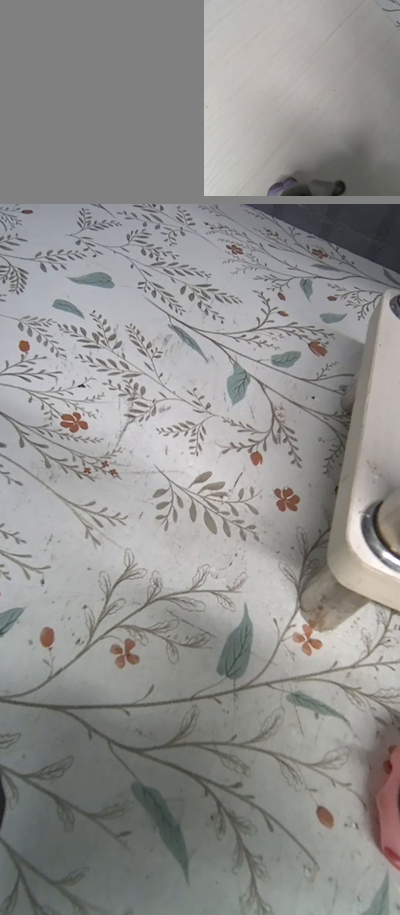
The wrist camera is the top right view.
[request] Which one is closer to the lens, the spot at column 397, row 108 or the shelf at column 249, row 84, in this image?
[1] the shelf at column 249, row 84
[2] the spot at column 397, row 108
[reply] 1
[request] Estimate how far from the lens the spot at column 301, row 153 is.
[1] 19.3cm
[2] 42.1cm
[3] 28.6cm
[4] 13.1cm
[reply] 4
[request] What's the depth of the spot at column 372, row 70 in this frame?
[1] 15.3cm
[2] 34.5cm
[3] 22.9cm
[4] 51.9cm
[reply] 1
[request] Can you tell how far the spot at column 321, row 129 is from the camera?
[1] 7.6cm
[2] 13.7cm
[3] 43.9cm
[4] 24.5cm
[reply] 2
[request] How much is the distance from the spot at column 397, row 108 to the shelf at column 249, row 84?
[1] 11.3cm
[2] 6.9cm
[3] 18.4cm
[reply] 1
